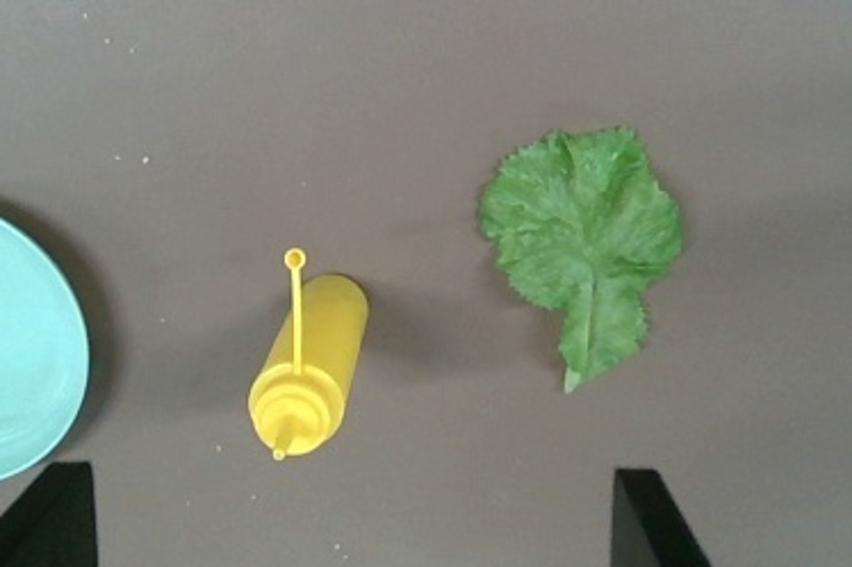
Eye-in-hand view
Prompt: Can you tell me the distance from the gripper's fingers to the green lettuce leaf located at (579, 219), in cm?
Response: 39.7 cm

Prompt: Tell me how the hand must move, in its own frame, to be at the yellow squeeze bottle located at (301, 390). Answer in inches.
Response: 1.1 in to the left, 1.1 in down and 4.8 in forward

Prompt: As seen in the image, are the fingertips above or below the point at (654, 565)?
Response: above

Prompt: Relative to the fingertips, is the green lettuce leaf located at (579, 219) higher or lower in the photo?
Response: higher

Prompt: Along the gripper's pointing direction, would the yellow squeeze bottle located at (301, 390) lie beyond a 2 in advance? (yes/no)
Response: yes

